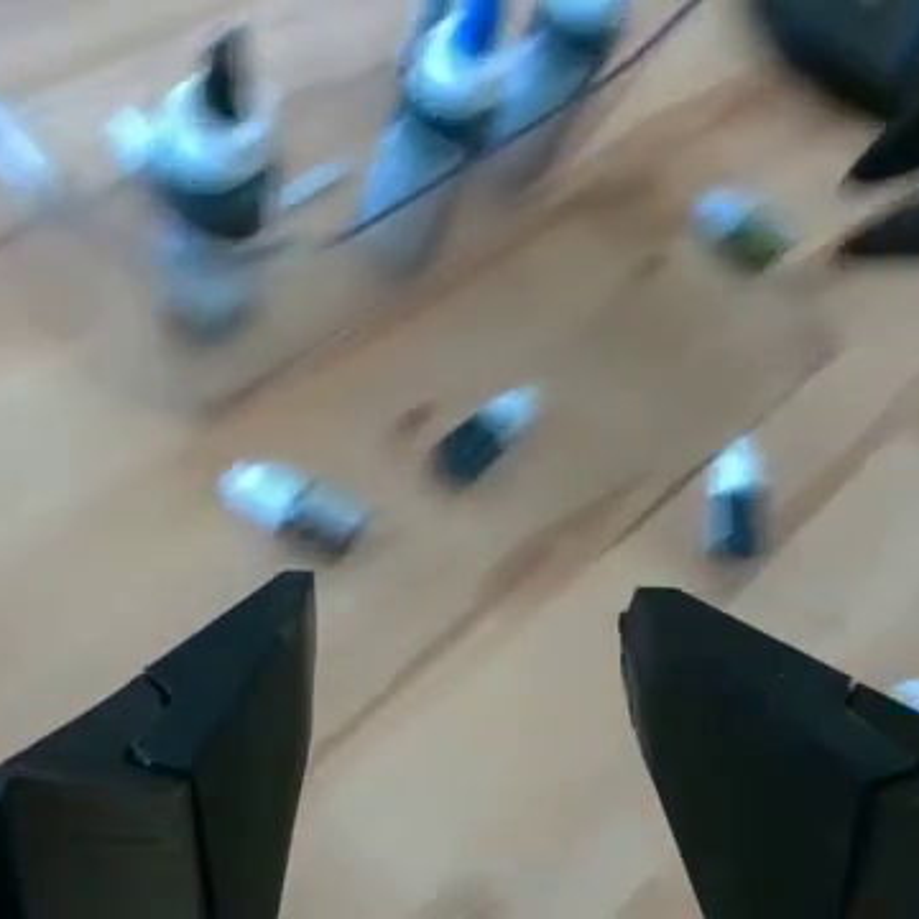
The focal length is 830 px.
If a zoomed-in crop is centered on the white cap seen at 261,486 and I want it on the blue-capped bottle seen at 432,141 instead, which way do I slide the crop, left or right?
Right.
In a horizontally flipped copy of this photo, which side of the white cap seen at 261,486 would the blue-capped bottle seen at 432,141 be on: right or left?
Left.
